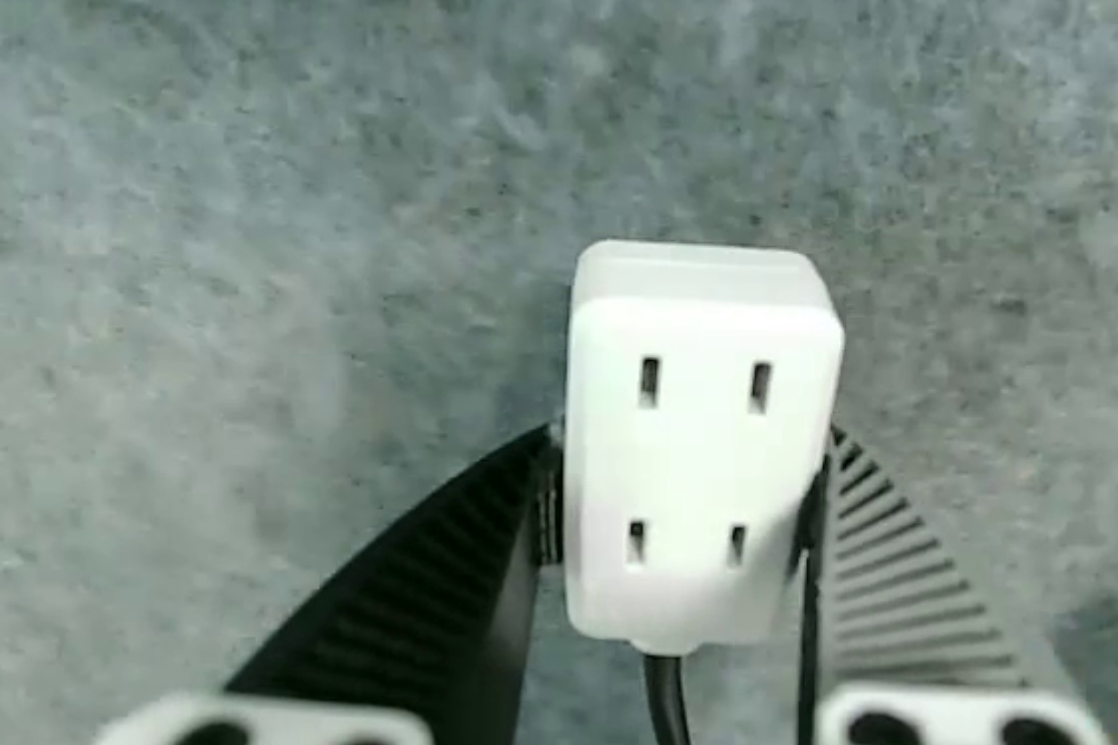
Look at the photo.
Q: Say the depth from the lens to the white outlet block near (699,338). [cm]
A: About 10.6 cm.
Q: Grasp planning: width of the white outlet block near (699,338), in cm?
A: The white outlet block near (699,338): about 3.3 cm.
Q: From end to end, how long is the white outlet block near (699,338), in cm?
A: I'd guess 5.7 cm.
